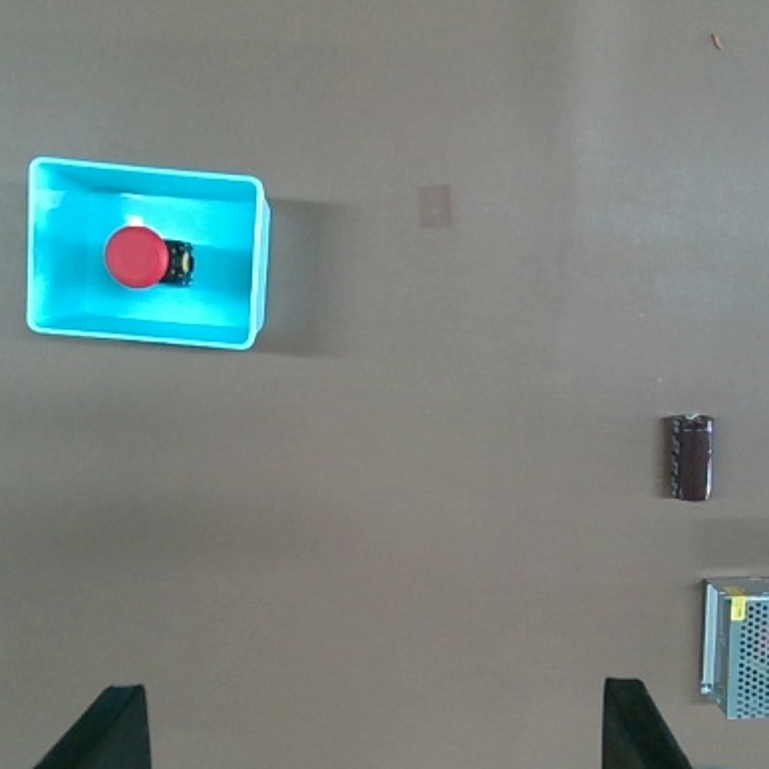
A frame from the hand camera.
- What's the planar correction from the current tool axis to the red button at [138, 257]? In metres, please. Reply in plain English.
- The sideways and vertical offset from the gripper's axis to the red button at [138, 257] is 0.171 m left and 0.129 m up.
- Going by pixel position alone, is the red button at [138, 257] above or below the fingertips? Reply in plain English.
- The red button at [138, 257] appears above the fingertips in the image.
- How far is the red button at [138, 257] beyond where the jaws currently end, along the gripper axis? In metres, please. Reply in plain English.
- Counting only the direction the gripper points, the red button at [138, 257] is ahead of the jaw tips by 0.325 m.
